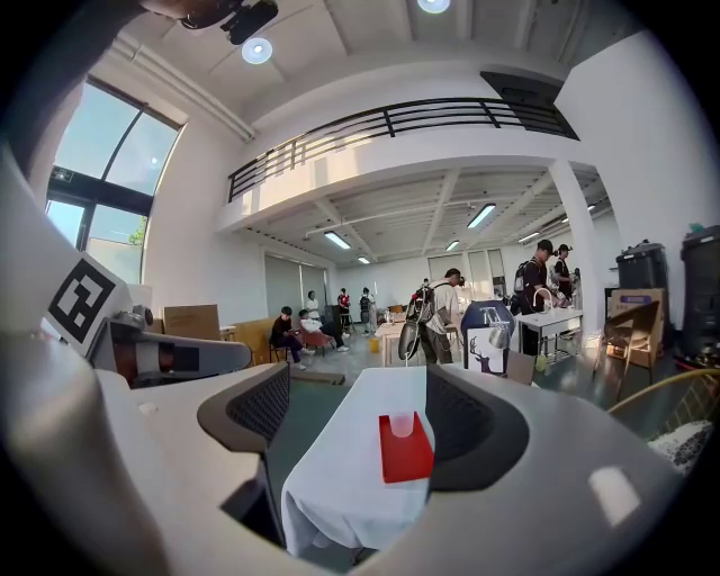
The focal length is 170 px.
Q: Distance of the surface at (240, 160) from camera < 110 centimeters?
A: No
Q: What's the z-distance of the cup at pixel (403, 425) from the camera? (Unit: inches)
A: 13.6 inches
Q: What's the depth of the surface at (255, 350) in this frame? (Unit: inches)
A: 112.1 inches
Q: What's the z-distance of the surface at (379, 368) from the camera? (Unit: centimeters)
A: 72.8 centimeters
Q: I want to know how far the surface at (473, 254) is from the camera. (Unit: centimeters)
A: 417.7 centimeters
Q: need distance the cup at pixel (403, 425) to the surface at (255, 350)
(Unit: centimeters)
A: 338.1 centimeters
